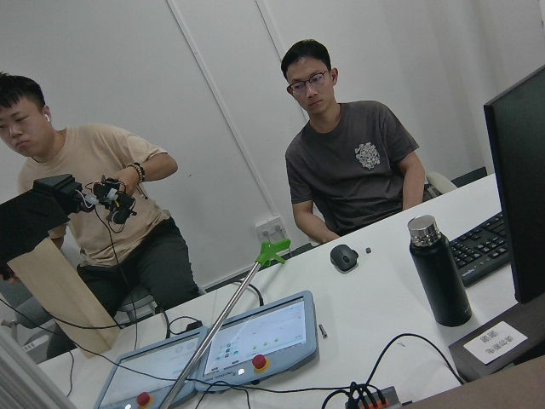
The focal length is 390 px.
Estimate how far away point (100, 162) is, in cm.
144.0
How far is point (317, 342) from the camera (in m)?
0.853
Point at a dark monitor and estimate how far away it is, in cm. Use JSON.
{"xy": [515, 114], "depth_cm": 45.6}
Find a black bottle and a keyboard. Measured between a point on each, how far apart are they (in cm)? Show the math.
Black bottle: at (428, 247), depth ≈ 69.8 cm
Keyboard: at (479, 250), depth ≈ 87.7 cm
Offset across the image ≈ 18.7 cm
Depth offset = 87.7 - 69.8 = 17.9 cm
Total distance = sqrt(offset across the image^2 + depth offset^2) = sqrt(18.7^2 + 17.9^2) = 25.9 cm
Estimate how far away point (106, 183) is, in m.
1.216
